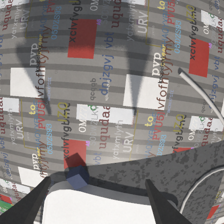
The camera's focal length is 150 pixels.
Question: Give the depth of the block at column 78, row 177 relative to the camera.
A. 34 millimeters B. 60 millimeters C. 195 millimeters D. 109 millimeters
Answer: C

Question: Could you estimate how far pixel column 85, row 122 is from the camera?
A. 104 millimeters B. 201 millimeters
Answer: B

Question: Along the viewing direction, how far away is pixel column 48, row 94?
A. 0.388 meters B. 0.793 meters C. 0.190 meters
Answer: C

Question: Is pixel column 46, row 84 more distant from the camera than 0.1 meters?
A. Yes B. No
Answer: A

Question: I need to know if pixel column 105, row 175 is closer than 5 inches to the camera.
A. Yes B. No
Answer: B

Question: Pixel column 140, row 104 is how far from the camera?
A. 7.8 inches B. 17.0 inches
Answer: A

